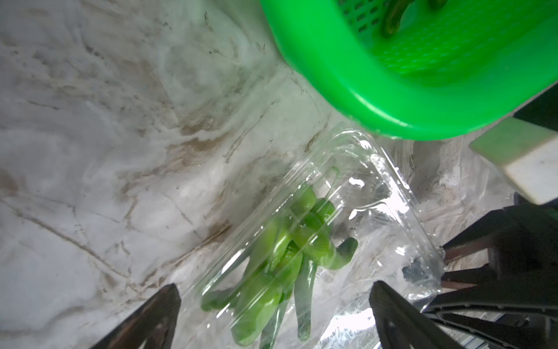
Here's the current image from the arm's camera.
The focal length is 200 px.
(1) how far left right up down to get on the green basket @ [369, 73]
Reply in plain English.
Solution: To line the gripper up with the green basket @ [369, 73], it should move 26 mm right and 88 mm up.
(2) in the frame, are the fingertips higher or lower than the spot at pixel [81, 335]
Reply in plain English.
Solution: The fingertips are higher in the frame.
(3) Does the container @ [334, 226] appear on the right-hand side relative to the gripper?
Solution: yes
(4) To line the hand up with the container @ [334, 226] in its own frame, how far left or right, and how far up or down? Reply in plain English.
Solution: Aligning the claw with the container @ [334, 226] in the tool frame takes 54 mm right and 29 mm down.
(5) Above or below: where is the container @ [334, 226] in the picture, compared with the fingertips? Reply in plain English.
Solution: In the picture, the container @ [334, 226] is above the fingertips.
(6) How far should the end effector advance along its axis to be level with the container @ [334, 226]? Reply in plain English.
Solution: Only counting the approach direction, the container @ [334, 226] is forward of the fingertip plane by 81 mm.
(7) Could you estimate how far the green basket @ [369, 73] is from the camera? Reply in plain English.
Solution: The green basket @ [369, 73] lies at roughly 56 mm from the camera.
